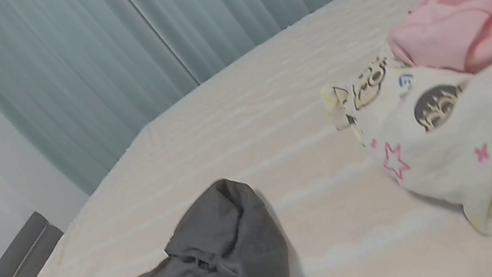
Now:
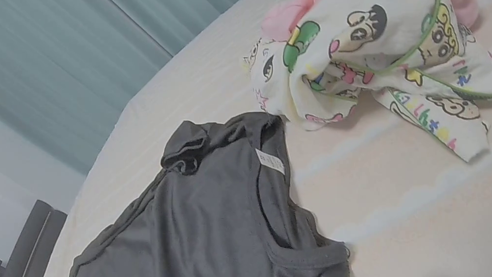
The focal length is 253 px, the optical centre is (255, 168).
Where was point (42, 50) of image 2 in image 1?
[63, 57]
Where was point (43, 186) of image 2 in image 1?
[43, 199]
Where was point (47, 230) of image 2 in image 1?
[39, 245]
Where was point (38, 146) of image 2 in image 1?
[46, 156]
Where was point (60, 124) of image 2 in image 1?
[71, 137]
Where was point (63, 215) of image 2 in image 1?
[59, 233]
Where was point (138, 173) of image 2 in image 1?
[145, 225]
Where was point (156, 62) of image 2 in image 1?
[181, 88]
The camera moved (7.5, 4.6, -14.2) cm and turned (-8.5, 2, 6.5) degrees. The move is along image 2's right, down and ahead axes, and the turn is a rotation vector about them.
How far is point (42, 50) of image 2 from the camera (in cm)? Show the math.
In image 1: (63, 57)
Lens distortion: too large to triangulate
Depth ≈ 138.3 cm
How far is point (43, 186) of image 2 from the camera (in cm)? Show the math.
In image 1: (43, 199)
Lens distortion: too large to triangulate
Depth ≈ 190.0 cm
